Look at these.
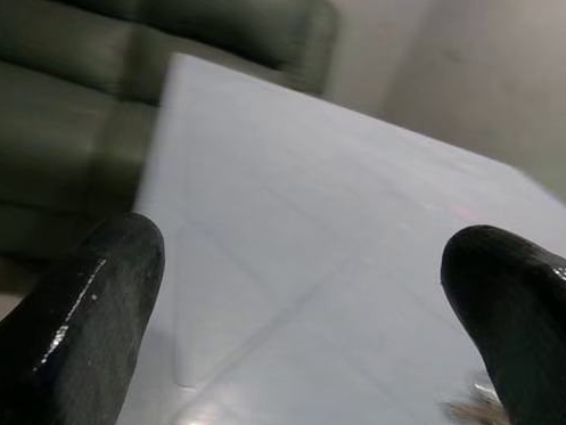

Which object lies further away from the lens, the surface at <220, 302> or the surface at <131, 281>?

The surface at <220, 302>.

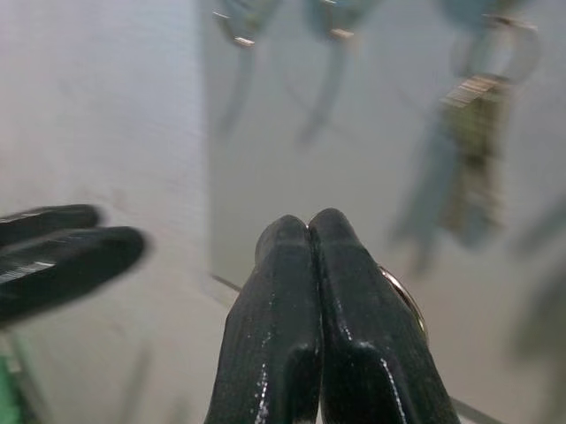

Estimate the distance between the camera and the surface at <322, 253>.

Roughly 0.075 metres.

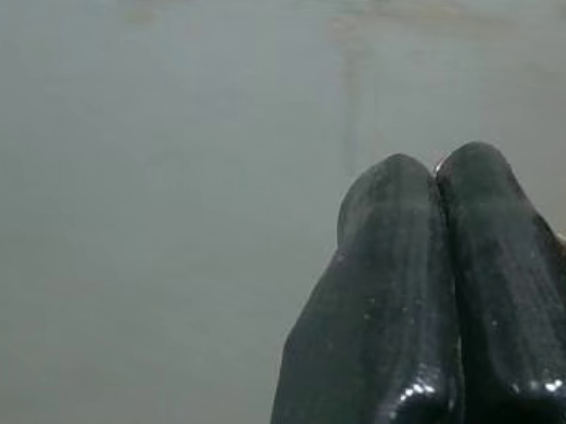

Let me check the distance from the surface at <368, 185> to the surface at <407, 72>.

Roughly 0.589 metres.

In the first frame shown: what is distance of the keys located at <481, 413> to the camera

Roughly 0.266 metres.

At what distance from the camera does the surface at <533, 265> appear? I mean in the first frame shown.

Roughly 0.079 metres.

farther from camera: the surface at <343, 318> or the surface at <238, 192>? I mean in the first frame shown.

The surface at <238, 192>.

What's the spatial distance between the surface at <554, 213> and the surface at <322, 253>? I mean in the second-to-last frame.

Roughly 0.095 metres.

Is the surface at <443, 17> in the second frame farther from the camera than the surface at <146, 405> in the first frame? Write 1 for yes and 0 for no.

0

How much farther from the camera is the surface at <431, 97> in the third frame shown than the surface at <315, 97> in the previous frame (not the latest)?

0.482 metres.

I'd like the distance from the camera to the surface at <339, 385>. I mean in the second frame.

Roughly 0.060 metres.

